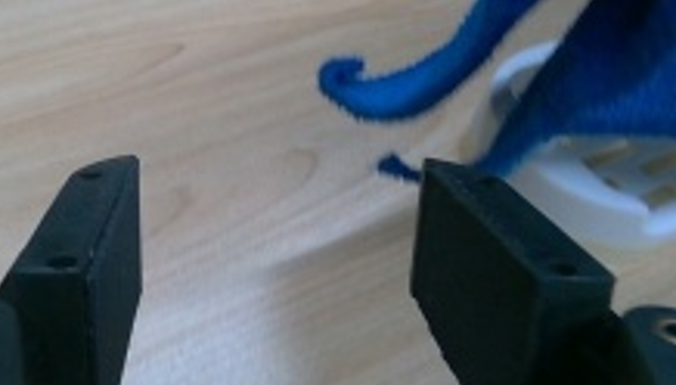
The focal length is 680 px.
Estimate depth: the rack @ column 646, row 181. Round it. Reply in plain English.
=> About 8 in from the camera.
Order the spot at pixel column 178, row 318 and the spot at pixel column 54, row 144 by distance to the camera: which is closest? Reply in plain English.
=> I'd say the spot at pixel column 178, row 318.
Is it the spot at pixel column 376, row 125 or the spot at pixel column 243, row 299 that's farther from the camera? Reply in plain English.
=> the spot at pixel column 376, row 125
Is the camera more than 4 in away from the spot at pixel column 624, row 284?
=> Yes.
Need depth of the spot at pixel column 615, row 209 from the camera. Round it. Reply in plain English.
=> Somewhere near 7 in.
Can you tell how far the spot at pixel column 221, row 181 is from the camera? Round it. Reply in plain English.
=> The spot at pixel column 221, row 181 sits about 8 in away.
